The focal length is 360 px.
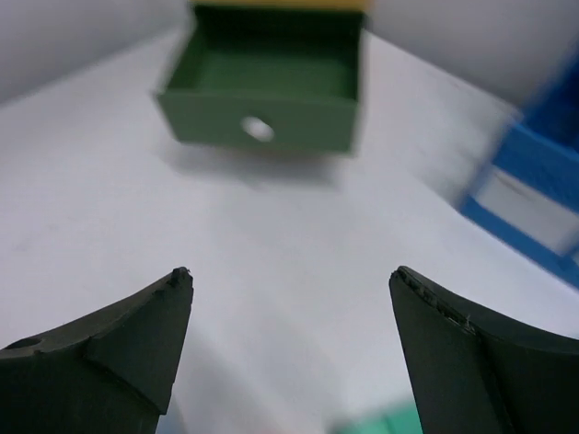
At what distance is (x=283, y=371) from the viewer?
0.305 m

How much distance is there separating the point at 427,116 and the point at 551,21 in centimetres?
18.4

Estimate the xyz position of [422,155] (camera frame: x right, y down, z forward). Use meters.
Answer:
(0.164, -0.075, 0.441)

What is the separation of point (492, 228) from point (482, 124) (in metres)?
0.173

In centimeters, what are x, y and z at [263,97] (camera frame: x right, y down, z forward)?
(-2.1, -9.9, 30.1)

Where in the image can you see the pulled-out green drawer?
(263, 87)

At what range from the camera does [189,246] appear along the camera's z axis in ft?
1.237

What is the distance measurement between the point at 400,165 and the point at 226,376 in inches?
11.84

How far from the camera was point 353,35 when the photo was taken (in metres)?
0.385

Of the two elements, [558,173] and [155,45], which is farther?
[155,45]

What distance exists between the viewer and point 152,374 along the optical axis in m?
0.106

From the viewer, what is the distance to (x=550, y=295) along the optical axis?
0.336 metres

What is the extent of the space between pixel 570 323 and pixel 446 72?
1.251ft

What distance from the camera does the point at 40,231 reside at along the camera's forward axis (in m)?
0.395

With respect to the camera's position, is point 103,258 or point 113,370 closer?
point 113,370

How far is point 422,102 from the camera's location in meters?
0.498

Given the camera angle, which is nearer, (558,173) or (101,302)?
(558,173)

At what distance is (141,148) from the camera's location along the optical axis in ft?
1.516
